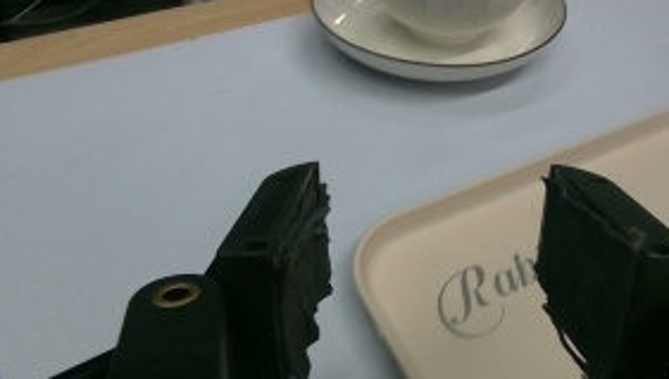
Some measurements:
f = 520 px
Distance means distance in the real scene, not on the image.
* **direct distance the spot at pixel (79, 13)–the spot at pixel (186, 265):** 1792mm
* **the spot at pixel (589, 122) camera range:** 311mm
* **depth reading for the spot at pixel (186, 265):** 254mm
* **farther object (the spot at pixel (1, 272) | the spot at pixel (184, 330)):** the spot at pixel (1, 272)
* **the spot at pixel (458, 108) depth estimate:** 327mm
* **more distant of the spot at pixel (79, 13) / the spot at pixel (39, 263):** the spot at pixel (79, 13)
